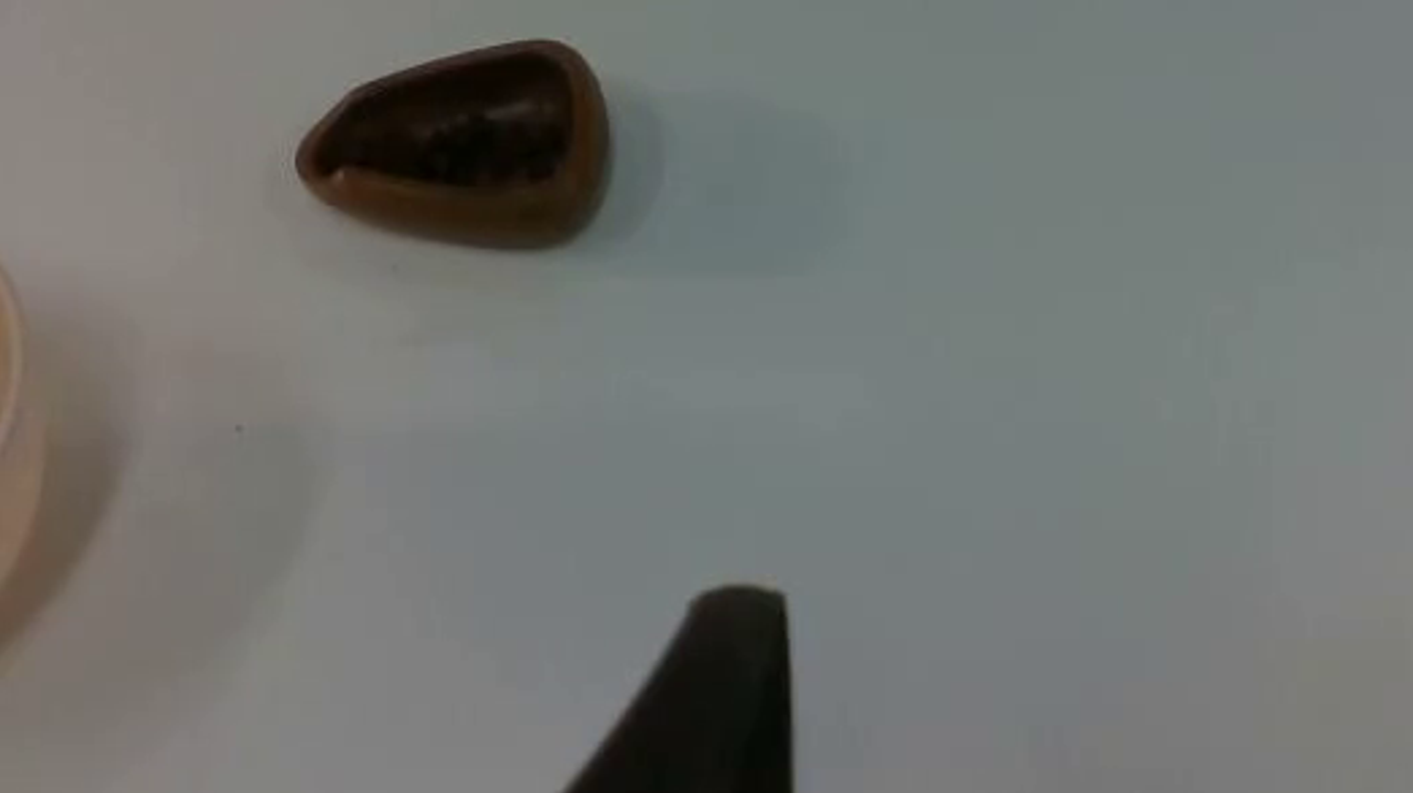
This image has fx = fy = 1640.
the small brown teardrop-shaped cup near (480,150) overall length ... 3.7 inches.
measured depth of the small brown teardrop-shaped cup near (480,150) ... 20.7 inches.
